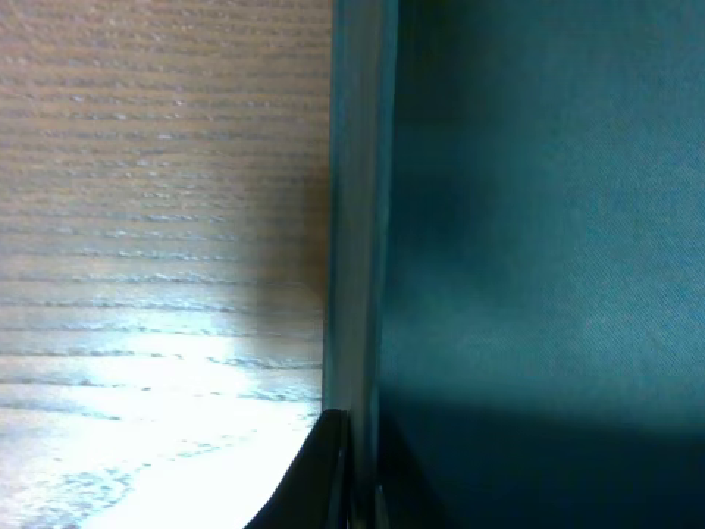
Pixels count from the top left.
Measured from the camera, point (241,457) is 6 in away.
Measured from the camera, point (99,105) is 5 in away.
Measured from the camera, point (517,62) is 6 in away.
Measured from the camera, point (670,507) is 6 in away.
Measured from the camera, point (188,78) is 5 in away.
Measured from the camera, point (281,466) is 6 in away.
